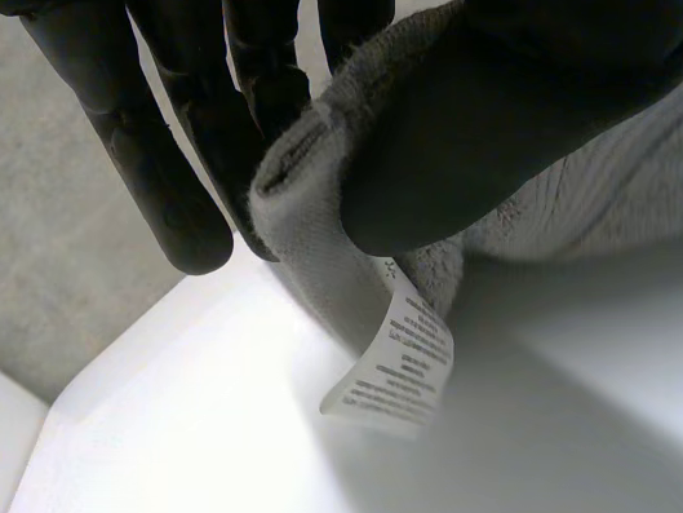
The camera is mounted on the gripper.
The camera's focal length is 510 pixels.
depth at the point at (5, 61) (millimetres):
490
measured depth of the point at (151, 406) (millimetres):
389
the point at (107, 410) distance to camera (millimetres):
446
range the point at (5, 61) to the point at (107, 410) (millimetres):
352
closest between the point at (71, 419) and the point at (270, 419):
point at (270, 419)
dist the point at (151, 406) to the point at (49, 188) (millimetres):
285
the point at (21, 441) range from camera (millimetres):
497
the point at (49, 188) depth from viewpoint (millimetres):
529
